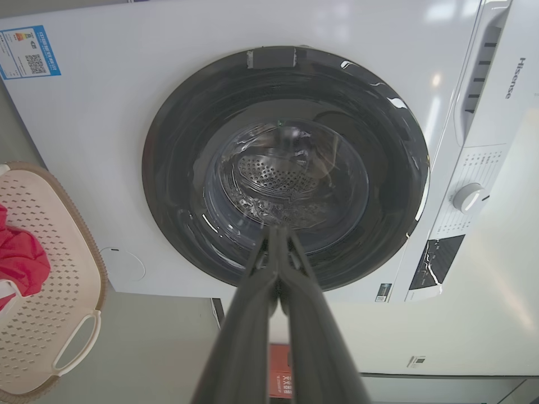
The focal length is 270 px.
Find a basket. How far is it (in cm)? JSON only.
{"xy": [5, 365], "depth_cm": 36.9}
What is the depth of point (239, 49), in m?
0.353
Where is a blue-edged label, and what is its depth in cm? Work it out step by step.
Position in the image: (21, 48)
Edge pixels: (18, 28), (24, 77)
Size in pixels = sqrt((24 - 18)**2 + (77 - 28)**2) = 49 px
Actual size ~ 6.9 cm
Depth = focal length * actual size / size in pixels = 270 * 6.9 / 49 = 38.0 cm
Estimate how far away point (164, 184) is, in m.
0.460
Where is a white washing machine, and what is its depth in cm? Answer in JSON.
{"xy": [228, 116], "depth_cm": 40.2}
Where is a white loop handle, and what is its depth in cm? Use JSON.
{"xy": [58, 371], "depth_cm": 38.0}
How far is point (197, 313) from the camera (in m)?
1.279
